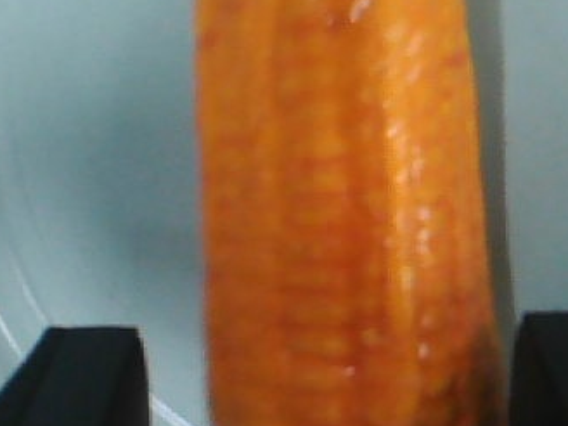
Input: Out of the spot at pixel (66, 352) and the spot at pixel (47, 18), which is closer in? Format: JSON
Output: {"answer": "spot at pixel (66, 352)"}
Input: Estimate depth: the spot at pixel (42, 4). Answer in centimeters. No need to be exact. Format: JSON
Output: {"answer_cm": 18}
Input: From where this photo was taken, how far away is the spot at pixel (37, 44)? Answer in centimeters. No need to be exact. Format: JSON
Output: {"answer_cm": 18}
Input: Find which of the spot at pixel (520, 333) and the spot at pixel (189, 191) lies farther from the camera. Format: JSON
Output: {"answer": "spot at pixel (189, 191)"}
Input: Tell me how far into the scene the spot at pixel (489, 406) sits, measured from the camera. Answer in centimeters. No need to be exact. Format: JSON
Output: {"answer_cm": 12}
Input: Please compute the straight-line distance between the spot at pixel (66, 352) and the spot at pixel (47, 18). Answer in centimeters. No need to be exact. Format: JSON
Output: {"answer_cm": 10}
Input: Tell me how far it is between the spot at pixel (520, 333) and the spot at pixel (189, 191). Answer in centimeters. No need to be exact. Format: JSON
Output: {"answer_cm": 8}
